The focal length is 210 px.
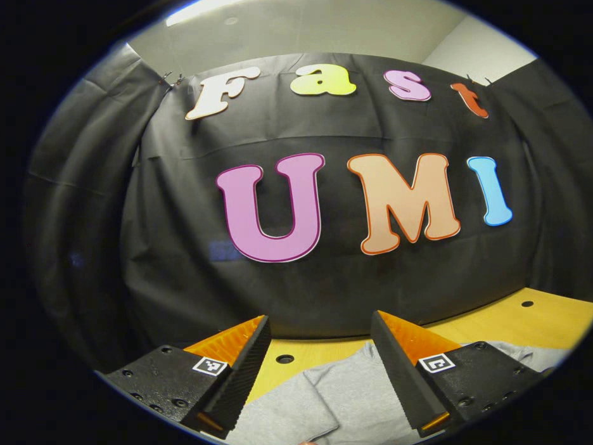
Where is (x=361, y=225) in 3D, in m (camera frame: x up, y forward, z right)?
(-0.009, 0.538, 0.179)

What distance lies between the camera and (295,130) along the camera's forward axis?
23.00 inches

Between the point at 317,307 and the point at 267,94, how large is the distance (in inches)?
33.46

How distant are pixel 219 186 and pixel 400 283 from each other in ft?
2.071

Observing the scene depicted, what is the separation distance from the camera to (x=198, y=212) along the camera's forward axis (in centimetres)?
57.9

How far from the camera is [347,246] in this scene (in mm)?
540

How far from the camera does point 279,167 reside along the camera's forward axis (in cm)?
56.4

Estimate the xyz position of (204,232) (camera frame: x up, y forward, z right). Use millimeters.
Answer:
(-35, 574, -283)

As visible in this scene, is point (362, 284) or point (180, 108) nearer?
point (362, 284)

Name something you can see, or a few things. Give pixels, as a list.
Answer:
- tabletop (522, 321)
- grey garment (332, 400)

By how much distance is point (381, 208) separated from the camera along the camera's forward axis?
52.6cm

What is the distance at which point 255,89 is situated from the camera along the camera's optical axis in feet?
2.042

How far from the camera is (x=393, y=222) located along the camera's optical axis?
520 millimetres

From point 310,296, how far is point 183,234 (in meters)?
0.448

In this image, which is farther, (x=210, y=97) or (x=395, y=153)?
(x=210, y=97)

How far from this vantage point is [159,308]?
52.8 centimetres

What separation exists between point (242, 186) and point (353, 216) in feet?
1.092
